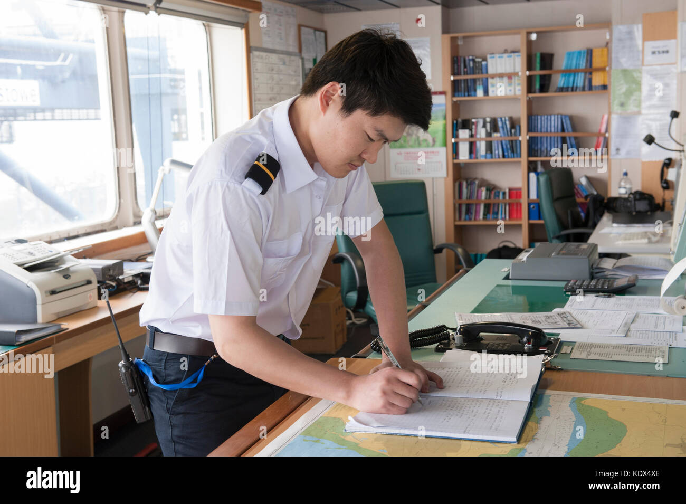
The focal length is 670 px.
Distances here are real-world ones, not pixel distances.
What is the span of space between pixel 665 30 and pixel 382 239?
15.4ft

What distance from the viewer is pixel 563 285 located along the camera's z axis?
2.40 meters

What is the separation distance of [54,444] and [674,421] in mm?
2071

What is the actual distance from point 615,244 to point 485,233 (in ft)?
8.93

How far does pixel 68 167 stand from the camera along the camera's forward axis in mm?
3508

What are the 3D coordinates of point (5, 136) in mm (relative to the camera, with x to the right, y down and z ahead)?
(-1562, -535, 3109)

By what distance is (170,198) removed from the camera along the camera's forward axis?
4.32m

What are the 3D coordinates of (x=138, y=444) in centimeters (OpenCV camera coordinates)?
(-100, 94, 327)

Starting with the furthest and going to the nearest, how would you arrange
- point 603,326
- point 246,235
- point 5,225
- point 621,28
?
point 621,28 > point 5,225 > point 603,326 > point 246,235

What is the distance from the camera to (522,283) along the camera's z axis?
8.14 ft

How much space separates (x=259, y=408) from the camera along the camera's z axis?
4.91 ft

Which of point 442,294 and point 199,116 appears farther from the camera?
point 199,116

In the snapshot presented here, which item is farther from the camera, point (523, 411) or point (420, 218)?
point (420, 218)

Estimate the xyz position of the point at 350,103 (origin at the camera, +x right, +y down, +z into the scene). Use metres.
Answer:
(0.01, -0.27, 1.20)

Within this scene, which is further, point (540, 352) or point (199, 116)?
point (199, 116)

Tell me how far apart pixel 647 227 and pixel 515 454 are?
11.5ft

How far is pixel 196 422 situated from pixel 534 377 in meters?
0.71

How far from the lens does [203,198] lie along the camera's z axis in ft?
3.81

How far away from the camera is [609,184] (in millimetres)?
5688

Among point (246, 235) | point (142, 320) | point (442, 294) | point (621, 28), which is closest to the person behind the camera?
point (246, 235)

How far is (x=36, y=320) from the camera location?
244 cm

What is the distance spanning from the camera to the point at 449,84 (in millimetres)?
5844
